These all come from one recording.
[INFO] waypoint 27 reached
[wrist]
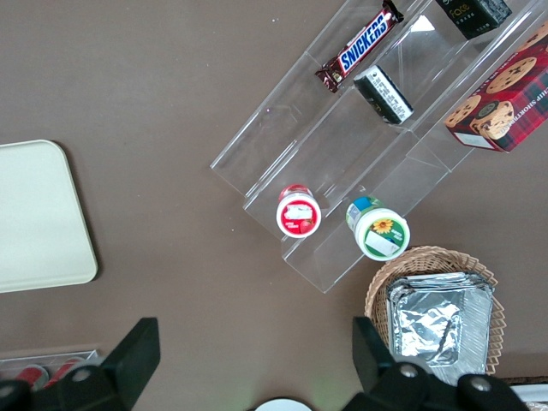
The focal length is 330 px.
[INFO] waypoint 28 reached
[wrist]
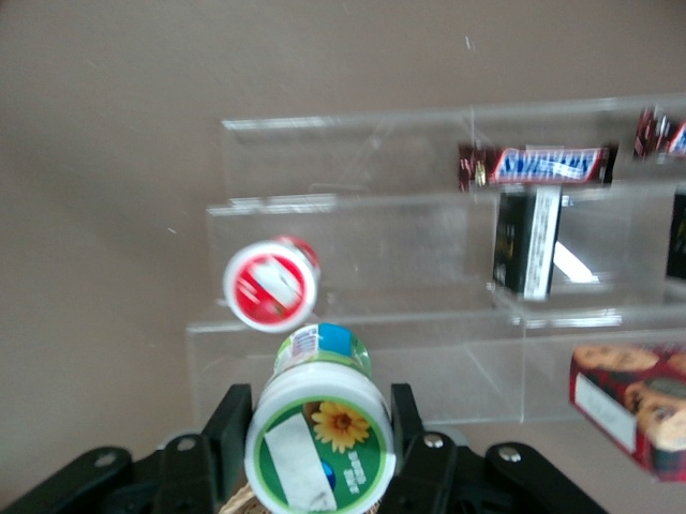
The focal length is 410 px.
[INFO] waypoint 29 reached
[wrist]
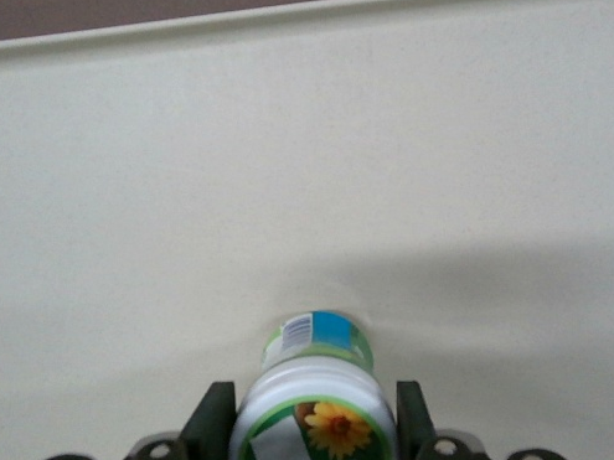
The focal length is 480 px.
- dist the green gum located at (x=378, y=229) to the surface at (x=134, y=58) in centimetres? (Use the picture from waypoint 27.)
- They're about 45.9 cm apart.
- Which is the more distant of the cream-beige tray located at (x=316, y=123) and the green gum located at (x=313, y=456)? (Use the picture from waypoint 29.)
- The cream-beige tray is deeper.
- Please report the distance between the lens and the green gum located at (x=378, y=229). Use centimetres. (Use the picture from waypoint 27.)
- Estimated at 34.3 cm.
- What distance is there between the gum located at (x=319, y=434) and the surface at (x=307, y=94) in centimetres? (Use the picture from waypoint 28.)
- Straight line: 34.4 cm.
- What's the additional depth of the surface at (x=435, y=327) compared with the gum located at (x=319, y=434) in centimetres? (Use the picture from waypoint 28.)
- Around 14.5 cm deeper.
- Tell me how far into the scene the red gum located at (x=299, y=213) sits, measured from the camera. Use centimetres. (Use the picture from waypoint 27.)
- 40.3 cm.
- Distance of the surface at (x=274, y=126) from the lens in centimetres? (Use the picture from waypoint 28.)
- About 40.7 cm.
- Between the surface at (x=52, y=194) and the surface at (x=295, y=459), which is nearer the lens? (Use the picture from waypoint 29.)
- Going with the surface at (x=295, y=459).
